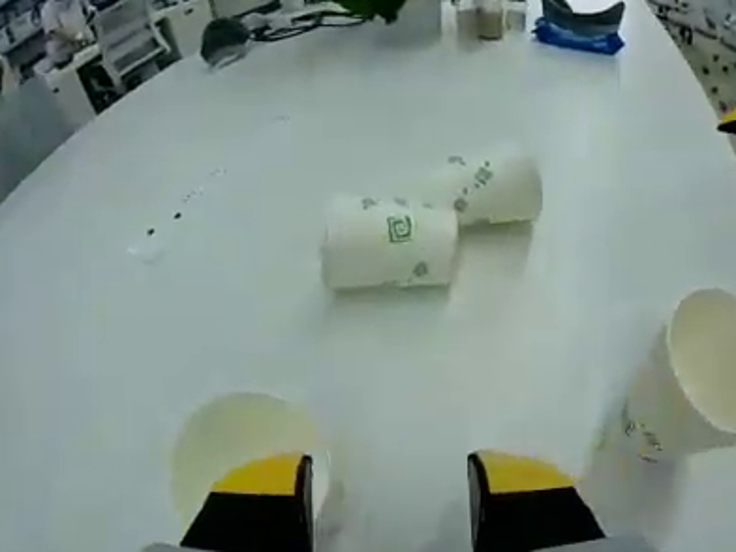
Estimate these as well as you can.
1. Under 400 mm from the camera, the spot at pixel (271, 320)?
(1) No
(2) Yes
2
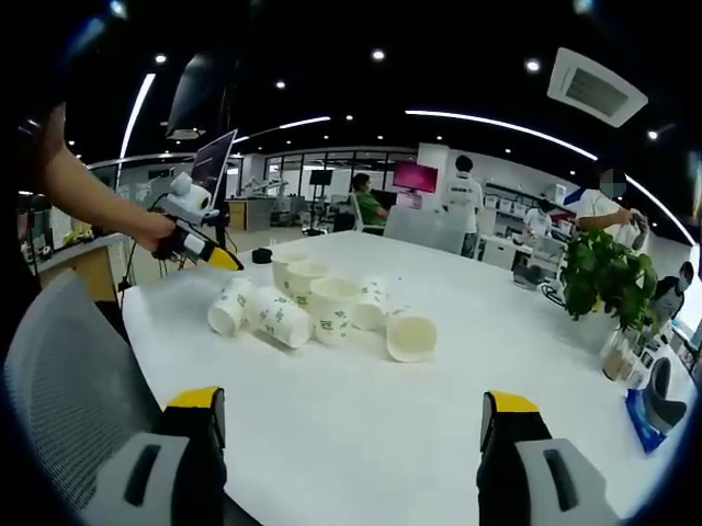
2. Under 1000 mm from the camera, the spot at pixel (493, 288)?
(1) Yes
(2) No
1
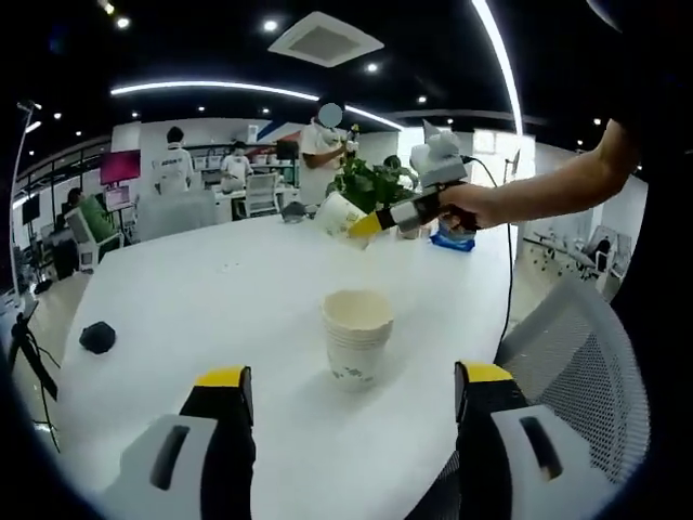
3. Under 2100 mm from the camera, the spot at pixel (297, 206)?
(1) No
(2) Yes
2
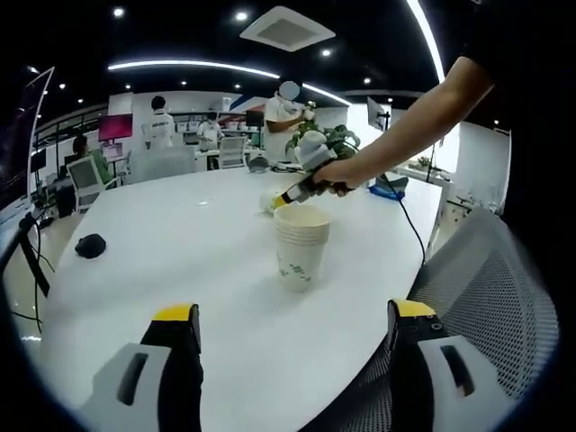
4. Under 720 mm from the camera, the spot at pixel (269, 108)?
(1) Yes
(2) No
2
